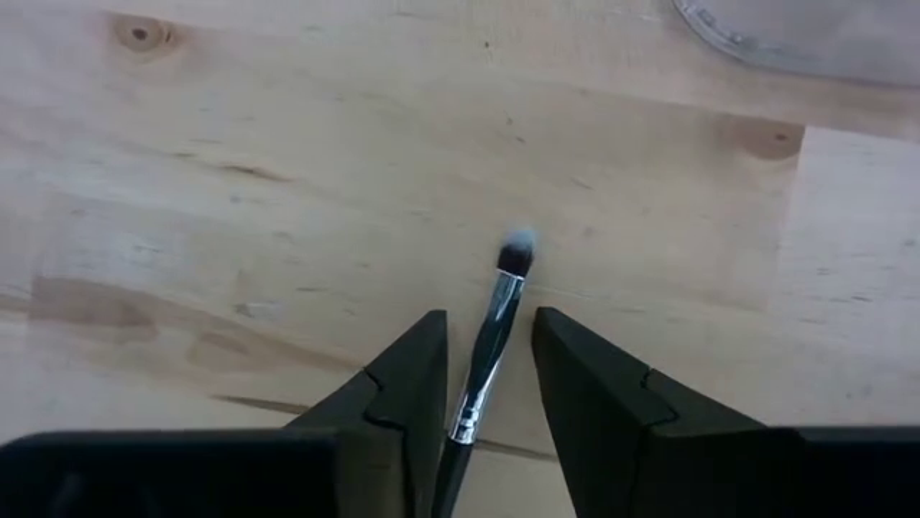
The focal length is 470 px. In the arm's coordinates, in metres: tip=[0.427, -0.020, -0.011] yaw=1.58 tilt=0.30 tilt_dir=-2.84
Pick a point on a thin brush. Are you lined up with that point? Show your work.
Thin brush: at (515, 256)
Spot straight below the gripper: (503, 334)
Offset right in the picture: about 0.003 m
Offset up in the picture: about 0.019 m
Picture right, in the arm's axes = (cos(yaw), sin(yaw)) = (cos(1.58), sin(1.58)) = (-0.009, 1.000)
Picture up, in the arm's axes = (-sin(yaw), cos(yaw)) = (-1.000, -0.009)
Move = offset right * picture right + offset up * picture up = 0.003 * (-0.009, 1.000) + 0.019 * (-1.000, -0.009) = (-0.019, 0.003) m
New position = tip + move = (0.427, -0.020) + (-0.019, 0.003) = (0.408, -0.017) m
Length of the move = sqrt((-0.019)^2 + 0.003^2) = 0.019 m
Lined up (within 0.02 m)? 0.019 < 0.02, so yes
